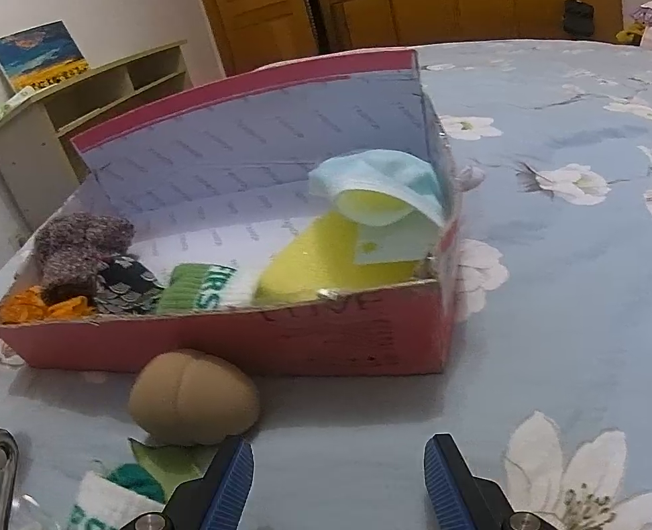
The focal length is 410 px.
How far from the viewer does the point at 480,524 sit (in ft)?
0.22

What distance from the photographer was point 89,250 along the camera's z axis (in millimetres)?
248

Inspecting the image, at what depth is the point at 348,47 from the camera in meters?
2.81

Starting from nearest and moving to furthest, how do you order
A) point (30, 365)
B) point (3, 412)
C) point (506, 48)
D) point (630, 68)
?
point (3, 412)
point (30, 365)
point (630, 68)
point (506, 48)

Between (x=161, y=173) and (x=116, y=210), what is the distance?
0.07m

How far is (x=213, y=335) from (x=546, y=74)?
0.69 m

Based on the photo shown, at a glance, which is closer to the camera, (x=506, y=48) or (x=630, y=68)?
(x=630, y=68)

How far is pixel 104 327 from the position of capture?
16.8 centimetres

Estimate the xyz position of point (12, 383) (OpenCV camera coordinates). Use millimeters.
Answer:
(-225, 72, 223)

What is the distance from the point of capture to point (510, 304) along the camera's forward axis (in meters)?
0.17

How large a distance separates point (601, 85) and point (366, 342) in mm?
646

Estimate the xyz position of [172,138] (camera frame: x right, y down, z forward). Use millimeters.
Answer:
(-115, -99, 289)

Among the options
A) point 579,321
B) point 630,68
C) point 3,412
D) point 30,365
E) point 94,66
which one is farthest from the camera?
point 94,66

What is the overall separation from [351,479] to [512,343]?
8.5 cm

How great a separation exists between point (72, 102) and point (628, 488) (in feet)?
6.50

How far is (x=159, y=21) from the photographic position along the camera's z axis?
2343 millimetres

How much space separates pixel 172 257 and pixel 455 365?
0.20m

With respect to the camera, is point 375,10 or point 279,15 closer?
point 375,10

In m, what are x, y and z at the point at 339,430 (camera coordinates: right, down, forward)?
(0.005, 0.062, 0.148)

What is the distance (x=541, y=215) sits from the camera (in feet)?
0.71

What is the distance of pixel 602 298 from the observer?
0.16 m

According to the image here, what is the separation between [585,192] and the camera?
0.23m

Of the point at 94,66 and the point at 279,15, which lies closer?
the point at 94,66
